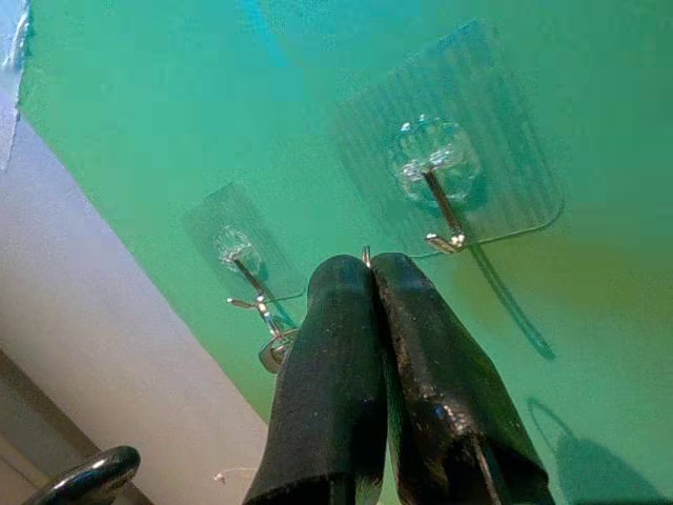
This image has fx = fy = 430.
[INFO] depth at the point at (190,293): 26 cm
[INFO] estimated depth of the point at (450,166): 12 cm
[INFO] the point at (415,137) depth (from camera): 12 cm
